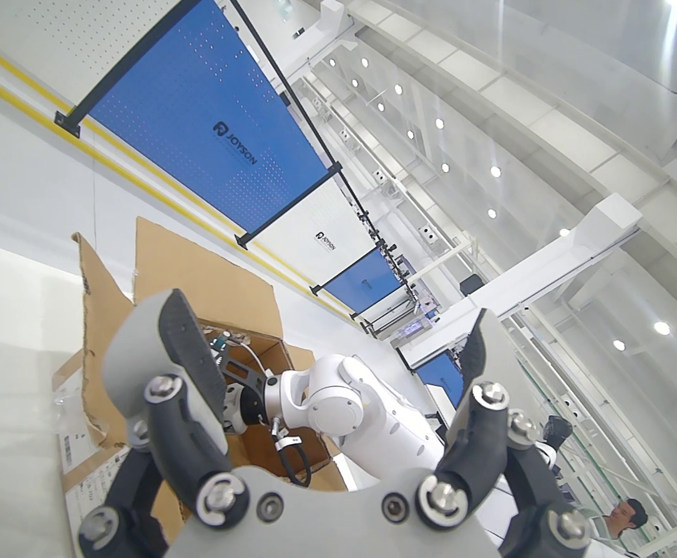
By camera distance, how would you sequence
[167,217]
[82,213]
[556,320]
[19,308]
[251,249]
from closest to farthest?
[19,308] → [82,213] → [167,217] → [251,249] → [556,320]

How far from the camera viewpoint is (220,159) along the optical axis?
7.208 feet

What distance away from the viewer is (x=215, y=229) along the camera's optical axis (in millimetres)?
2529

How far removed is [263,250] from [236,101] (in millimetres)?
1472

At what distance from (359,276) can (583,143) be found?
613.0 centimetres

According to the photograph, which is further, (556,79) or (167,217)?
(556,79)

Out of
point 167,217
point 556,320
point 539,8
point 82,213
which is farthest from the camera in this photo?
point 556,320

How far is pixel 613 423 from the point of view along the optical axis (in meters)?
6.99

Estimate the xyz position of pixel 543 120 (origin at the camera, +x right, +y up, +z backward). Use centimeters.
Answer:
(470.7, 366.5, -688.5)

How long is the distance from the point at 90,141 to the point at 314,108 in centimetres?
997.4

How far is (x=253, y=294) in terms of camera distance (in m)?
0.56

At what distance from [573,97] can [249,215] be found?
317.16 inches

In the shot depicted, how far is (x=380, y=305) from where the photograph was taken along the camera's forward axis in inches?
217.35

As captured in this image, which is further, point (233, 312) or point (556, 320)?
point (556, 320)

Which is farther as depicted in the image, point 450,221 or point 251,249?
point 450,221

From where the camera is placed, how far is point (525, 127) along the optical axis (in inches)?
275.30

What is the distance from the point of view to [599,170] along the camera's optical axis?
6.06 m

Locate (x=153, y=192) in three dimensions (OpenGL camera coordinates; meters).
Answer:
(-1.251, 0.584, -1.991)

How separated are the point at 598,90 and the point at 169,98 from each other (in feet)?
27.49

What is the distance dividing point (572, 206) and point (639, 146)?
5.567 feet

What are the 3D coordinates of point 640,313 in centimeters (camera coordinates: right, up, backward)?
(682.8, -77.0, -635.8)

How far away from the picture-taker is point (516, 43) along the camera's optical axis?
715.3cm

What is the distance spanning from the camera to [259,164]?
2.36m
